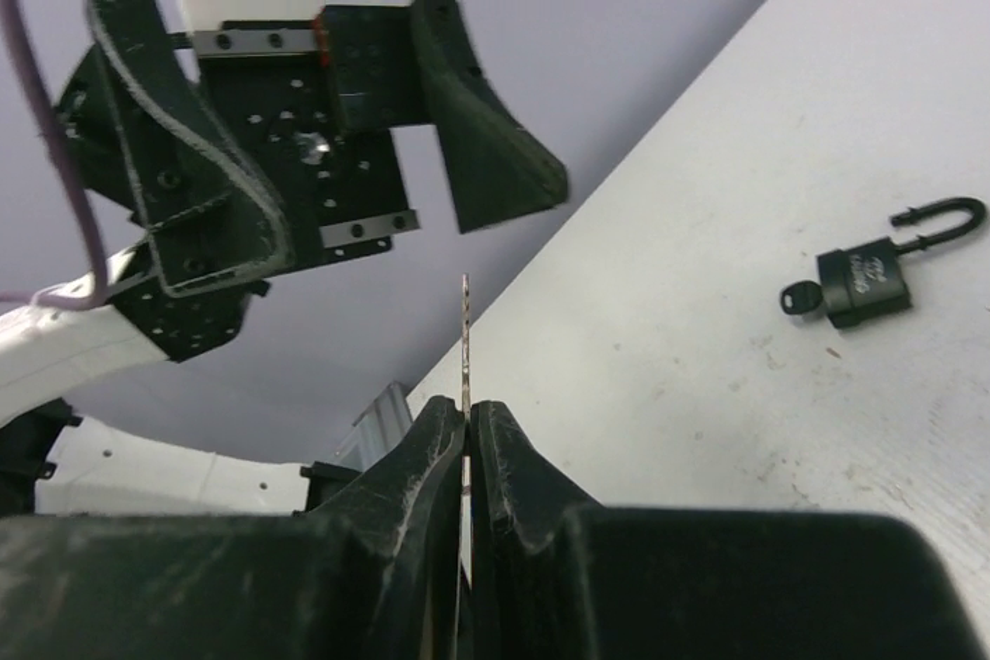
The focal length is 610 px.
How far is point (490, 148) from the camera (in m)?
0.227
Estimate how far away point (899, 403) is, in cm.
37.3
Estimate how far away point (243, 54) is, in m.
0.235
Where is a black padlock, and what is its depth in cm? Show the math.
Position in the image: (861, 291)
Endpoints: (875, 241), (910, 307)
Size in pixels = √((910 - 875)² + (307 - 241)²) = 75 px
Physical size ≈ 5.1 cm
Distance from the camera = focal length × physical size / size in pixels = 610 × 5.1 / 75 = 41.5 cm
